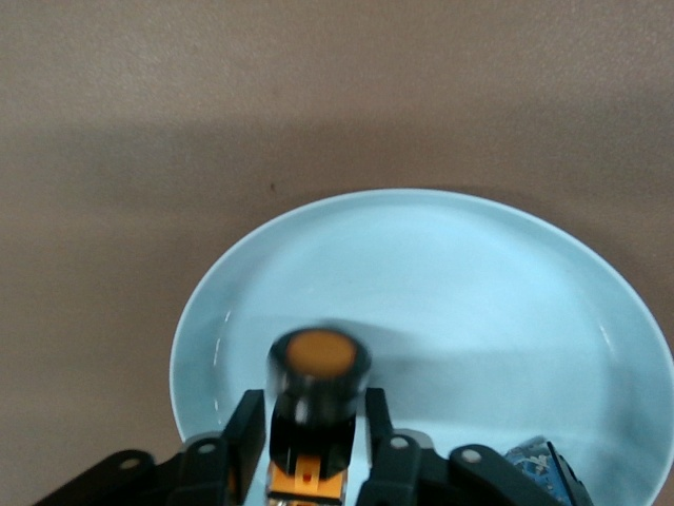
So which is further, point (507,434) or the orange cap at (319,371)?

point (507,434)

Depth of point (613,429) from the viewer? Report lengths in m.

0.151 m

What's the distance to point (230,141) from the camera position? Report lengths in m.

0.145 m

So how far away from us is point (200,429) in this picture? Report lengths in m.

0.175 m

